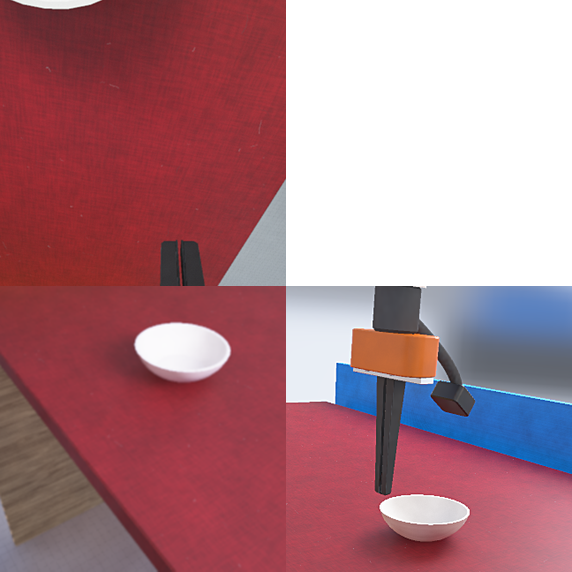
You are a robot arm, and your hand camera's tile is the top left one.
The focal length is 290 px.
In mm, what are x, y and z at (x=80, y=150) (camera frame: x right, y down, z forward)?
(-49, 6, 231)

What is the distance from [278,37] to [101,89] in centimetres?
11.5

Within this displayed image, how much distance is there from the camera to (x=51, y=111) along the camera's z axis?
0.212 meters

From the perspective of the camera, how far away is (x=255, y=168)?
0.747ft

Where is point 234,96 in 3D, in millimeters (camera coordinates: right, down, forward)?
(61, -31, 194)

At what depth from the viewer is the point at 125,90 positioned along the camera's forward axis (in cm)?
19.8

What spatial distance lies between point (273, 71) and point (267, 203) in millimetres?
121

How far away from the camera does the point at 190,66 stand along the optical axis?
18.5 centimetres

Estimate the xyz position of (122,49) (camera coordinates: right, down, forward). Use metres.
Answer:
(-0.012, -0.058, 0.182)

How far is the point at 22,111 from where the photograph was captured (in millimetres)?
214

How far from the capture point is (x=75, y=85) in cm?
19.9

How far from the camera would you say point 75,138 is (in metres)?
0.224

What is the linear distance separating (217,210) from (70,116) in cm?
14.9

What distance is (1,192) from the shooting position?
26.5cm

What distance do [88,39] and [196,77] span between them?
71 mm

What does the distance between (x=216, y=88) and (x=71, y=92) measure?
0.320 feet

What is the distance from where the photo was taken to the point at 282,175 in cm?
22.9

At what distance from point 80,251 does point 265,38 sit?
0.858 feet
